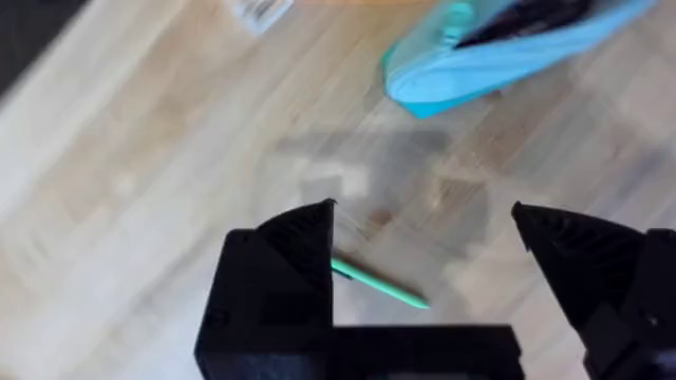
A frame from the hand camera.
**Question:** What is the distance between the camera and pixel 468,300?
**Answer:** 401 mm

**Question:** What is the Euclidean distance between pixel 151,46 and pixel 281,86?
**Answer:** 151 mm

**Question:** Distance of pixel 287,175 from the lens?
**Answer:** 411 mm

**Question:** What is the depth value of pixel 217,74?
**Answer:** 416 mm

**Question:** For this image, determine the depth of pixel 105,188.
**Answer:** 425 mm

